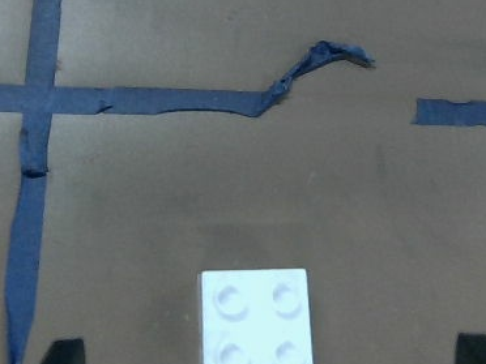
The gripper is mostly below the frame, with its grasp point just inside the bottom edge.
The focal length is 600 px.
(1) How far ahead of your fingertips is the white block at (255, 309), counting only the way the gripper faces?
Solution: Approximately 2.0 cm.
